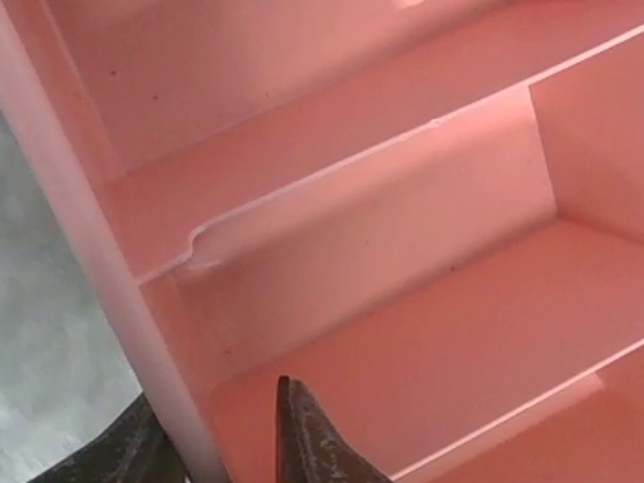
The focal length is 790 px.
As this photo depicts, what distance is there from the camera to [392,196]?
0.657 feet

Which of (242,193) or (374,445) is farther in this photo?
(374,445)

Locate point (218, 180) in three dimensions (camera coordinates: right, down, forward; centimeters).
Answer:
(-2.0, -1.1, 14.9)

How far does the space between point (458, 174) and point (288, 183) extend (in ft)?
0.26

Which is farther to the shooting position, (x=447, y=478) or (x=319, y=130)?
(x=447, y=478)

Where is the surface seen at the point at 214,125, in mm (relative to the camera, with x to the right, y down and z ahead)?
(-24, -26, 179)

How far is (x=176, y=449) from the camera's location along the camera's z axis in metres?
0.11

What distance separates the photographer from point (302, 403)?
0.399 feet

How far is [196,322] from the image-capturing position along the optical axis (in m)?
0.19

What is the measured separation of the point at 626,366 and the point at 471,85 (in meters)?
0.10

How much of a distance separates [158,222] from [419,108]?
0.05 metres

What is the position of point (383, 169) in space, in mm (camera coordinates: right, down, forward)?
(15, -17, 198)

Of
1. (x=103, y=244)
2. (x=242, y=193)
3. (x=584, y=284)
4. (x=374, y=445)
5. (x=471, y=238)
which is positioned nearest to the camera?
(x=103, y=244)

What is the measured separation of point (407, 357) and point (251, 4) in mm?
87

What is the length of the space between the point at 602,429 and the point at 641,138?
0.260 feet

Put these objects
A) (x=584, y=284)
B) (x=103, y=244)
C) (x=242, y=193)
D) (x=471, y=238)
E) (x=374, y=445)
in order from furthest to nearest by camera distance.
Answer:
(x=471, y=238) → (x=584, y=284) → (x=374, y=445) → (x=242, y=193) → (x=103, y=244)

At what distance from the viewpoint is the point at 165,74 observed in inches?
6.81

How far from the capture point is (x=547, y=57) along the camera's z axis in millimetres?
156

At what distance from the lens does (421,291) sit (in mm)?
207

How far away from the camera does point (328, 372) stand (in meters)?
0.19

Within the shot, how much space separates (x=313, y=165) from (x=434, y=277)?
3.06 inches

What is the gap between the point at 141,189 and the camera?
0.16 metres

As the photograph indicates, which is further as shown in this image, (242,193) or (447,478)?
(447,478)
